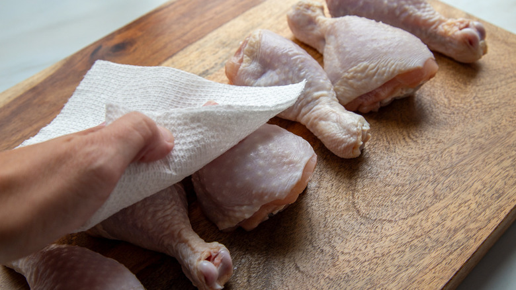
Query: I'd like the distance from the camera to the raw chicken drumstick at column 314, row 98.
Result: Roughly 518 mm.
Query: How much is the width of the raw chicken drumstick at column 314, row 98?
Result: Roughly 53 mm.
